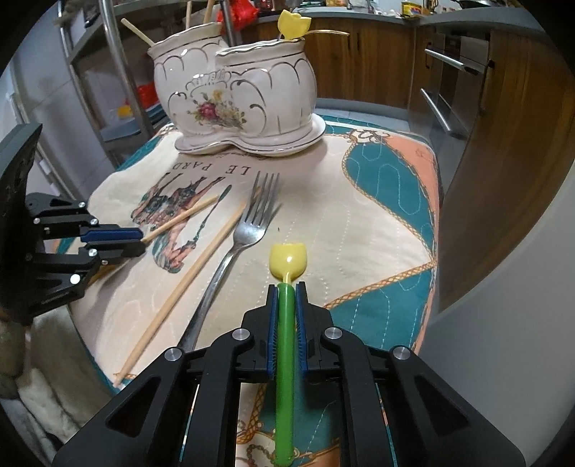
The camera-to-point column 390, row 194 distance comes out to 7 inches.
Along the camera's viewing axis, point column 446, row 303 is 17 inches out.
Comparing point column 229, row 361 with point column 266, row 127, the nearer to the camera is point column 229, row 361.
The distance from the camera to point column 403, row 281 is 5 inches.
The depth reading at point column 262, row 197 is 7 inches.
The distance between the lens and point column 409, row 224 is 6 inches.
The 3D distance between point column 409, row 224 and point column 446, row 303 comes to 18 inches.
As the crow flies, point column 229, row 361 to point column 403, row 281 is 4 inches.
